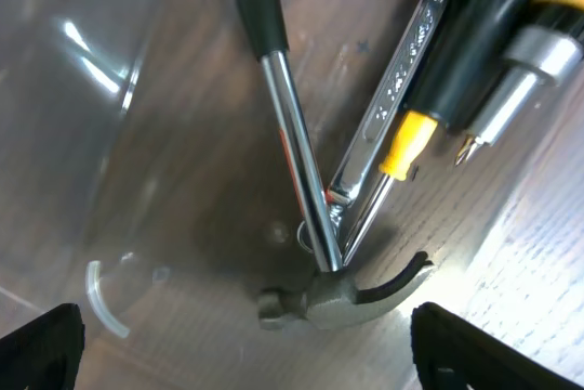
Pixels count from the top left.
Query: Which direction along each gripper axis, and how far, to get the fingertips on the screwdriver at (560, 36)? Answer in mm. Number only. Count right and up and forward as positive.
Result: 90, 69, 43
